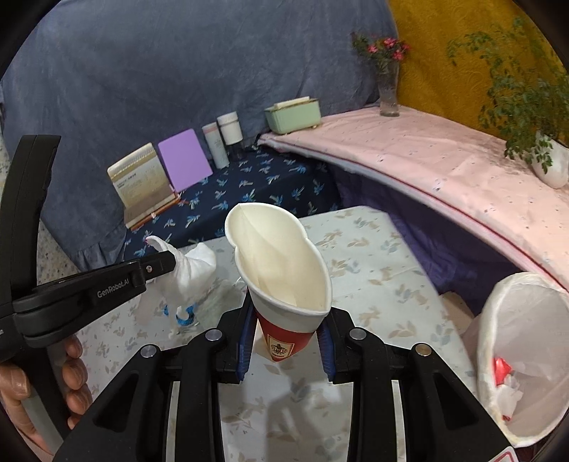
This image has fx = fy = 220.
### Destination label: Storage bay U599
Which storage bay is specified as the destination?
Storage bay U599

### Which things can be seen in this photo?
A gripper, a paper cup, crumpled white plastic, a patterned tablecloth, a white bin, potted greenery, a vase of flowers, a green container and a hand

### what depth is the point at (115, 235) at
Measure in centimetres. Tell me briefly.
Roughly 69.5 cm.

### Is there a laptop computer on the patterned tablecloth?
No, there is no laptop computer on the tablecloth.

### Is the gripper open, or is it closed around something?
The gripper's jaws are closed around an object.

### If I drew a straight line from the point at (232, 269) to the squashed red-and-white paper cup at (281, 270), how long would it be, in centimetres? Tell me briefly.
They're about 25.0 cm apart.

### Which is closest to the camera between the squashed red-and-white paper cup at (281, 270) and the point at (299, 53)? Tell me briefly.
the squashed red-and-white paper cup at (281, 270)

